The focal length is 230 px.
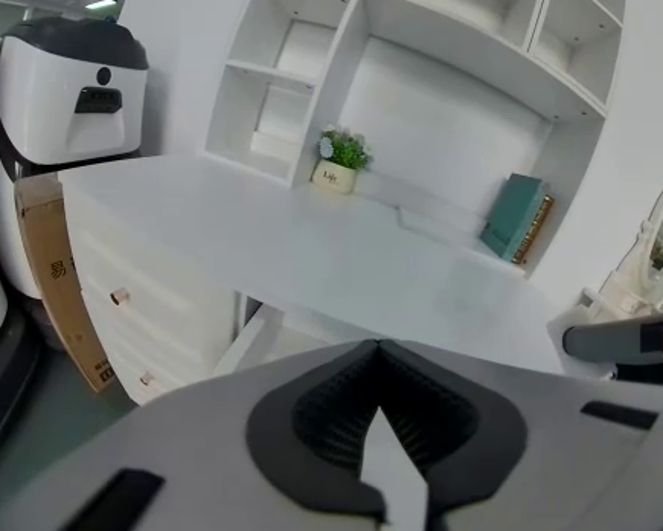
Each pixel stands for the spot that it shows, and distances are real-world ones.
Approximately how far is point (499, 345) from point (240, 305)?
0.308 m

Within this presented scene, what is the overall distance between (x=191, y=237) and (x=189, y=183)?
192 millimetres

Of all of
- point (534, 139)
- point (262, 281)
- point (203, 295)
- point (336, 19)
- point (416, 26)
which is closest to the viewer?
point (262, 281)

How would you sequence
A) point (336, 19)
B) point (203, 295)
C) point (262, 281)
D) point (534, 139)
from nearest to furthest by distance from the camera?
1. point (262, 281)
2. point (203, 295)
3. point (336, 19)
4. point (534, 139)

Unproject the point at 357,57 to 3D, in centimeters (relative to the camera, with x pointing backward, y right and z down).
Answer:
(-49.7, 5.0, -58.9)

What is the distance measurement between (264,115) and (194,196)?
52.2 centimetres

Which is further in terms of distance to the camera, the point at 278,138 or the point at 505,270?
the point at 278,138

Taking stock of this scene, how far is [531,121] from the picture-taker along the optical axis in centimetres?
47.7

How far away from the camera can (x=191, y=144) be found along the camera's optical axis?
31.34 inches

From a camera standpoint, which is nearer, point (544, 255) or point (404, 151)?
point (544, 255)

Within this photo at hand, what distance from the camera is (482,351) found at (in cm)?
22.1

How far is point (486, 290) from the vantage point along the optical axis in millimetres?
365

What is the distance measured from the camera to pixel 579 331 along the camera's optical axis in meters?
0.114

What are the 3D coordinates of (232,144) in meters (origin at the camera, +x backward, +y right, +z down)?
(-0.632, -0.314, -0.356)

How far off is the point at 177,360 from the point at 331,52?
0.645 metres

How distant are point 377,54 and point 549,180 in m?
0.665

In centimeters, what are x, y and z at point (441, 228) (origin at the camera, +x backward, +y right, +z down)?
(-61.2, 31.8, -10.4)

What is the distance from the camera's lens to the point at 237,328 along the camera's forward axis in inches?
10.72

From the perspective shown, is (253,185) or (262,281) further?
(253,185)

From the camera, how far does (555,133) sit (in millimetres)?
438

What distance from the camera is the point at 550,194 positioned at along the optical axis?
0.456 meters

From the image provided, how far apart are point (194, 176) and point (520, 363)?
1.997 ft

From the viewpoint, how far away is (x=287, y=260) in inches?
10.95
